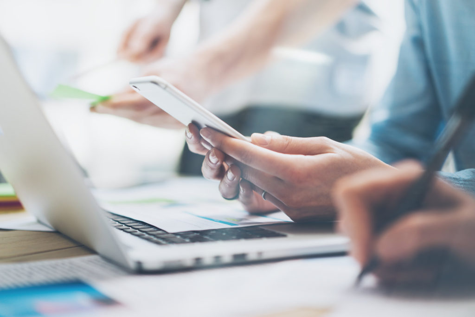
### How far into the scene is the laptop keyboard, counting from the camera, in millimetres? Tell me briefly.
Roughly 443mm from the viewpoint.

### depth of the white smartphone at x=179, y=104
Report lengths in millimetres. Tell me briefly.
475mm.

